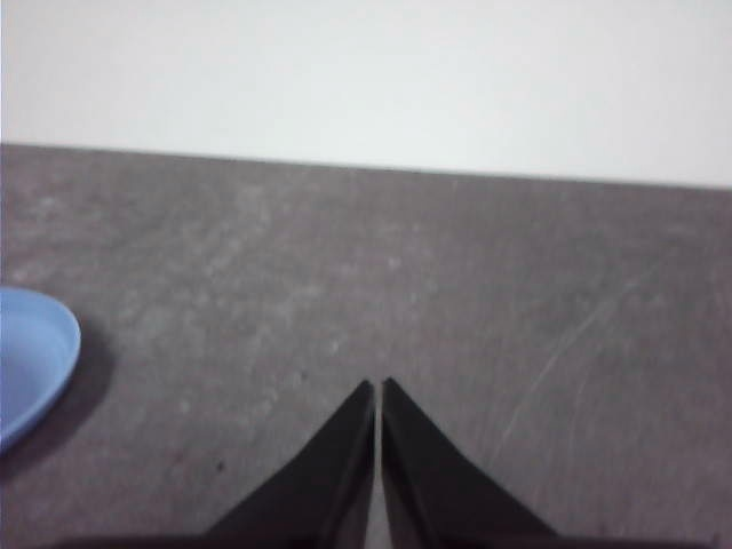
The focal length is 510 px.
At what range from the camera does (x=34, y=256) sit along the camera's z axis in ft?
1.565

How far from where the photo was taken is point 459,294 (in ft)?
1.438

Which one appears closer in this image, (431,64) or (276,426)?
(276,426)

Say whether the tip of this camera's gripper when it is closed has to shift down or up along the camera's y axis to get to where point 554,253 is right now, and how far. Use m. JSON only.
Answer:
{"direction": "up", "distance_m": 0.049}

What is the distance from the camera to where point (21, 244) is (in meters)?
0.497

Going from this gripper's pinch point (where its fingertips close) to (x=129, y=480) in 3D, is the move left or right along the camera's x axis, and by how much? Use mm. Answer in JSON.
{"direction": "left", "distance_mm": 129}

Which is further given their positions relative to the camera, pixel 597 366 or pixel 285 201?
pixel 285 201

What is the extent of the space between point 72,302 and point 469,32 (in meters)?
0.521

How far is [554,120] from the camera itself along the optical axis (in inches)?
26.27

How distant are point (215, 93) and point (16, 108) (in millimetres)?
303

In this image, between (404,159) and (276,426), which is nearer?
(276,426)

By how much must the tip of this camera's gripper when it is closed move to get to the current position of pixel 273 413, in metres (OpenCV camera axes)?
(-0.062, 0.056, 0.190)

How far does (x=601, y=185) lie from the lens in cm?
67.9

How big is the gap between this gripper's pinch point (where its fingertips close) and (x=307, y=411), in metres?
0.205

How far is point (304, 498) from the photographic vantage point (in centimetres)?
7.4

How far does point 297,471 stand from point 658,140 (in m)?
0.721

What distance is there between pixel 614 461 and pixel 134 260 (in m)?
0.417

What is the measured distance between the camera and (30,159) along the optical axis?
0.711 meters

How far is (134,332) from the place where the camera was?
0.381m

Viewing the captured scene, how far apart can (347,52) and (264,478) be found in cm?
54.4

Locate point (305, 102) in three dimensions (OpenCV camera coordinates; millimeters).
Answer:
(-92, -228, 691)

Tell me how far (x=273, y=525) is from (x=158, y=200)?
1.934ft

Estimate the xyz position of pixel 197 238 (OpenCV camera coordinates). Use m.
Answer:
(-0.178, -0.034, 0.516)

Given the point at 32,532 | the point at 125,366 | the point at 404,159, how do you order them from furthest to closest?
the point at 404,159
the point at 125,366
the point at 32,532

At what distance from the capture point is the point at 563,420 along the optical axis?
31.5 cm

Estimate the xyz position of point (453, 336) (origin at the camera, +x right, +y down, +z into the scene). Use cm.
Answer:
(5.9, 4.8, 38.6)

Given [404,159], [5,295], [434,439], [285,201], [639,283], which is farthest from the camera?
[404,159]
